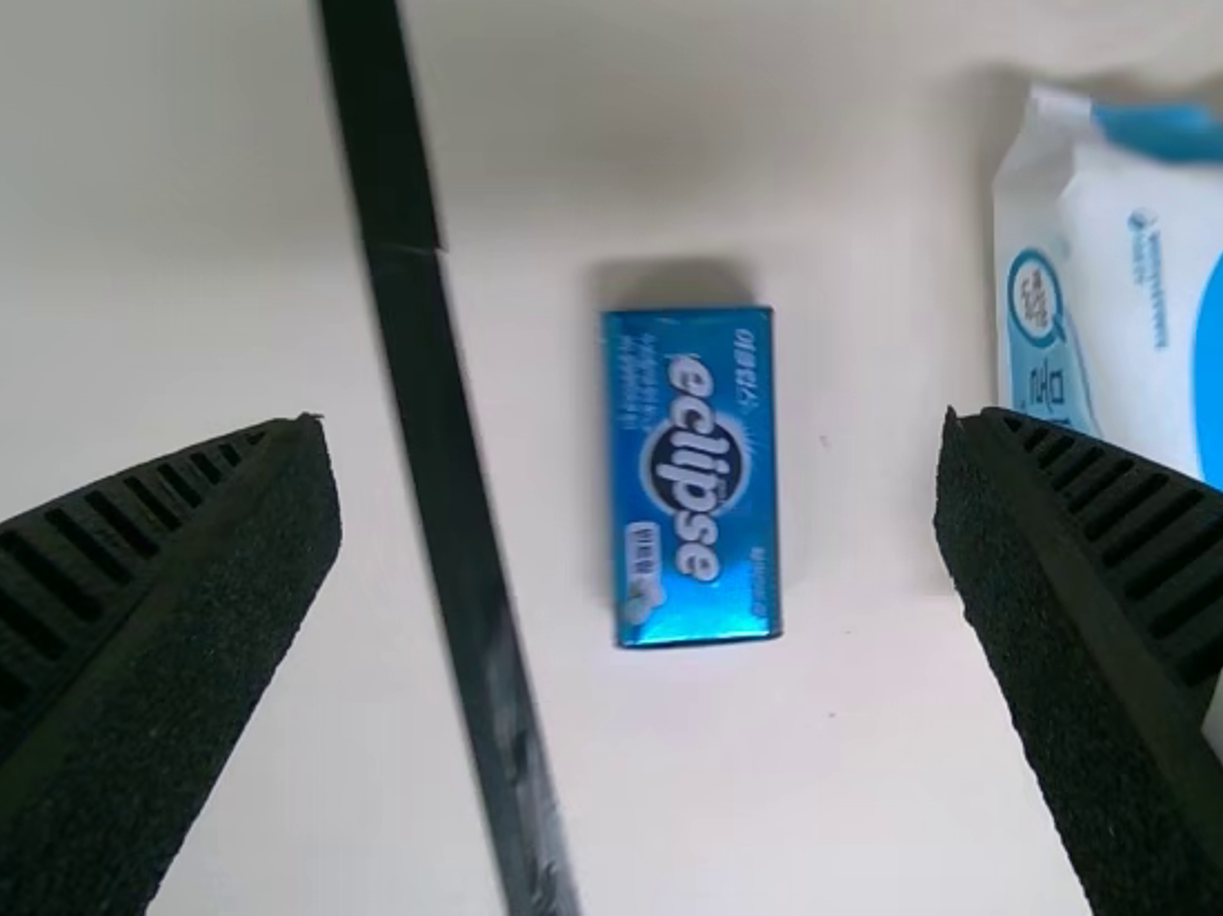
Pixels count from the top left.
For the blue box at pixel (690, 370) to reach the black strip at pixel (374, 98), which vertical direction in the image does it need to move?
Up.
Is the blue box at pixel (690, 370) too wide to fit between the fingers when they open to 9 cm? True or false?
False.
Which way, left or right, should the black strip be dragged across the image to reach the blue box at pixel (690, 370)?
Right.
